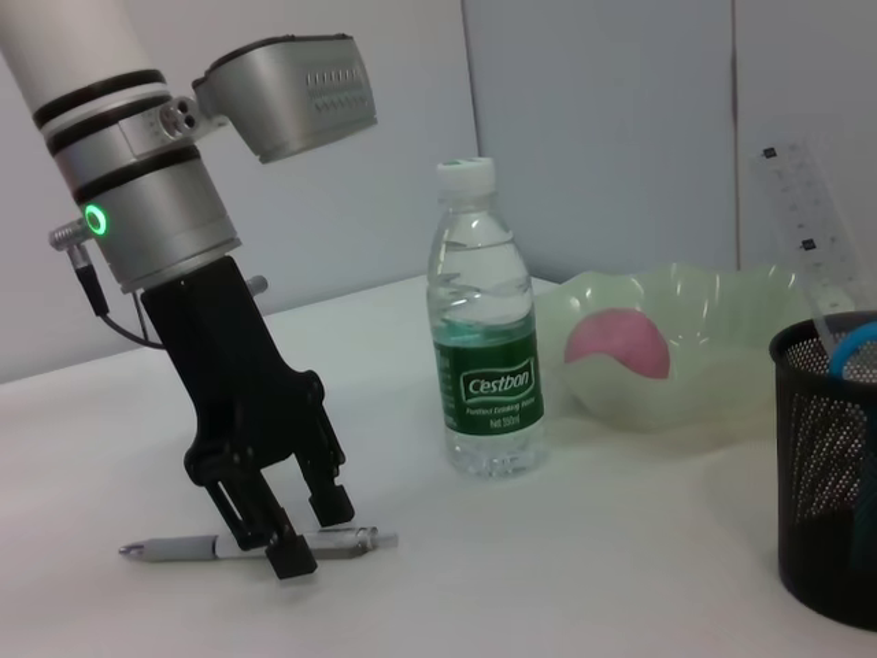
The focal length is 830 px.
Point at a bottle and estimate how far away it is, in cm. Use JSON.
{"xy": [480, 294], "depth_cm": 44.2}
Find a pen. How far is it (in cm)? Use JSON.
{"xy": [346, 542], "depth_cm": 42.3}
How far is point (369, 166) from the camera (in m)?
0.90
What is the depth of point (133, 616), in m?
0.40
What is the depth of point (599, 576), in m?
0.38
